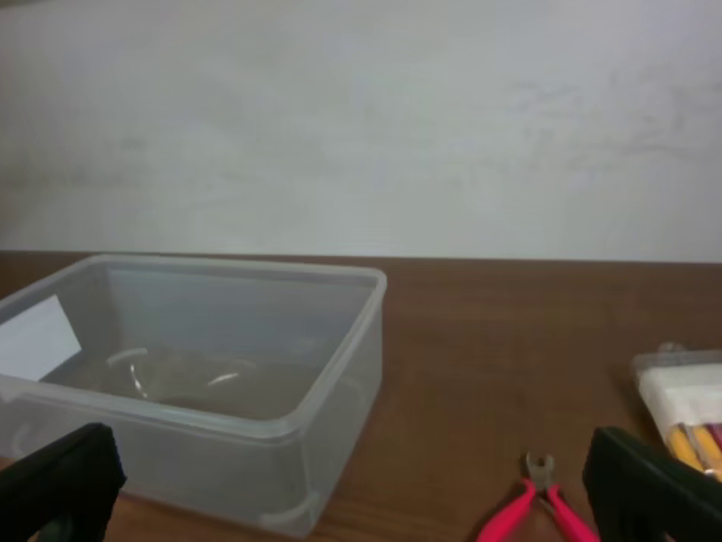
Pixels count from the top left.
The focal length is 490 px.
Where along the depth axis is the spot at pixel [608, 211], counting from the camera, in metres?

Around 0.575 m.

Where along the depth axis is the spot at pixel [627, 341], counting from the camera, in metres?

Around 0.444 m.

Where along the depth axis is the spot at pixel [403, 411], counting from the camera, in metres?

Around 0.386 m.

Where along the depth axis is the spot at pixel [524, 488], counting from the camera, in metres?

Around 0.311 m.

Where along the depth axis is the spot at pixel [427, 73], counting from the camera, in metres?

Around 0.562 m.

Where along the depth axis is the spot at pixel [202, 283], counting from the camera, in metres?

Around 0.441 m.

